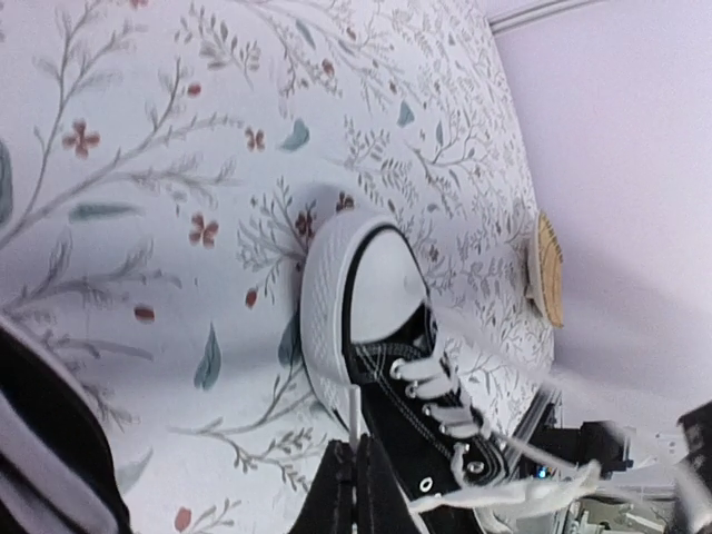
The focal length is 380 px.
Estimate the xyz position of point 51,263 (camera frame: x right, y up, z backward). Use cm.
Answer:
(-10.0, 0.0, -9.9)

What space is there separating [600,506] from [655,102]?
1.320m

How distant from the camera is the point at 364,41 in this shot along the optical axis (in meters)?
0.260

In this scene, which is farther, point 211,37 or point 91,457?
point 211,37

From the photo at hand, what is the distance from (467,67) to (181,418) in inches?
19.77

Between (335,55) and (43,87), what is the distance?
0.183 meters

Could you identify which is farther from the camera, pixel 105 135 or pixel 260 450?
pixel 260 450

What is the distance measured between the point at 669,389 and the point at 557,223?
0.407m

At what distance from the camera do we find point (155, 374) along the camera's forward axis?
123 mm

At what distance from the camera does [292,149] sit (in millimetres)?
190

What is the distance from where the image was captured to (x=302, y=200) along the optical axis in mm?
192

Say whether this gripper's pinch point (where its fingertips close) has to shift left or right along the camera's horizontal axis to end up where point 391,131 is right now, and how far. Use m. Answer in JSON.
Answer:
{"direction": "right", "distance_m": 0.028}

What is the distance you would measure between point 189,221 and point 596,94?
2.429 ft

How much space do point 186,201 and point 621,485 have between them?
0.920 metres

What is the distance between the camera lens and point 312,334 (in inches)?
6.33

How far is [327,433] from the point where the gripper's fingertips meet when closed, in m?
0.099

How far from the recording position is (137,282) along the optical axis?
0.403ft

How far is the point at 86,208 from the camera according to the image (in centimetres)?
11.0

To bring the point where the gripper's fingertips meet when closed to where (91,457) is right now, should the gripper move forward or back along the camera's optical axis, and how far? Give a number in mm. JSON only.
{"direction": "back", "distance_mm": 19}

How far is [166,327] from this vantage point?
0.425ft

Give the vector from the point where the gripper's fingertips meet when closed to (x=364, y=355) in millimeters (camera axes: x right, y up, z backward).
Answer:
(5, 11, -67)

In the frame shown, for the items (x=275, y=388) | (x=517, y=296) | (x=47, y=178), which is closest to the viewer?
(x=47, y=178)

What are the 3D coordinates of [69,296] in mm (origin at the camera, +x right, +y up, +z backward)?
(-95, -12, -102)

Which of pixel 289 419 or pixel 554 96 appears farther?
pixel 554 96

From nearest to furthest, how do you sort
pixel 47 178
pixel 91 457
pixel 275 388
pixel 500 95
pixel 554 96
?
pixel 91 457, pixel 47 178, pixel 275 388, pixel 500 95, pixel 554 96

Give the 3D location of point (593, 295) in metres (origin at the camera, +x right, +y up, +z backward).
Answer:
(0.454, -0.063, -0.617)

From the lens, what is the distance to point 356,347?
159 millimetres
